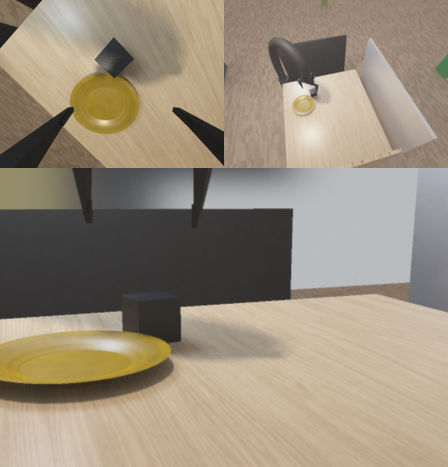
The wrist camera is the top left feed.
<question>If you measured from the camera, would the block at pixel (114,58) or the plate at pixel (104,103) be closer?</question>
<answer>block</answer>
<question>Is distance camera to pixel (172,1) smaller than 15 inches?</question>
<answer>Yes.</answer>
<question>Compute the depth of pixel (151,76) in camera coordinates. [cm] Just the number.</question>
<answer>21.8</answer>
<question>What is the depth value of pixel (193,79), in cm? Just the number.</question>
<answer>21.6</answer>
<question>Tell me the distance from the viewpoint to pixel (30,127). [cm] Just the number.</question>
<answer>130.1</answer>
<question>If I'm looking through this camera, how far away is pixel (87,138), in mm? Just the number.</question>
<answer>291</answer>
